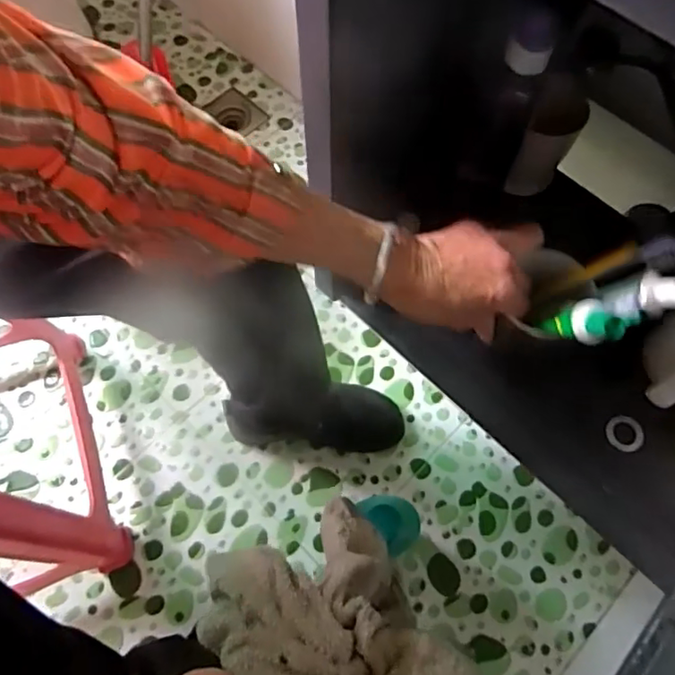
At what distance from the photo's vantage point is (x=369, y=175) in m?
0.537

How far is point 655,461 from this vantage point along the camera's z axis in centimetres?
52.3

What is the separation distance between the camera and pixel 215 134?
0.320 metres

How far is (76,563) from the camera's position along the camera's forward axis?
703 mm

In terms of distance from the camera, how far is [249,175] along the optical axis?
1.101ft

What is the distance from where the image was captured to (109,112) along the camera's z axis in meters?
0.263

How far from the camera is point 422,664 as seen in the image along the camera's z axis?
290mm

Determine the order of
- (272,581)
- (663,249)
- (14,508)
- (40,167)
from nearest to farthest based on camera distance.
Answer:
(40,167)
(272,581)
(663,249)
(14,508)

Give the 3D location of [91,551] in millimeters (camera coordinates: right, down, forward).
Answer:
(-287, 250, 667)

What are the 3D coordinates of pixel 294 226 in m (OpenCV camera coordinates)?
(-0.027, -0.070, 0.362)

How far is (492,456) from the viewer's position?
2.706 feet

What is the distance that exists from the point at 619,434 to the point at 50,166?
19.85 inches

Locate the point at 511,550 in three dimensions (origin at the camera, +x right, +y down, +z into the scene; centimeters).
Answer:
(23.7, 28.9, 77.8)

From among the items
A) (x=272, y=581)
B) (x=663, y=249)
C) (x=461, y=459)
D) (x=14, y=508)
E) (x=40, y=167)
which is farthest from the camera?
(x=461, y=459)

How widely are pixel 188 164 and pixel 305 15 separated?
108mm

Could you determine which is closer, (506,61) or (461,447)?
(506,61)

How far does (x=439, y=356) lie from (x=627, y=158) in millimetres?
305

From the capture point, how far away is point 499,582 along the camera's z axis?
0.761 metres

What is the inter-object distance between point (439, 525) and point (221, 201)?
0.608 metres

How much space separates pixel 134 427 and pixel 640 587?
2.394 ft

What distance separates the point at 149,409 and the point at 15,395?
0.200 metres

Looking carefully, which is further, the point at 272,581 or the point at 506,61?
the point at 506,61

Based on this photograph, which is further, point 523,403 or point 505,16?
point 523,403
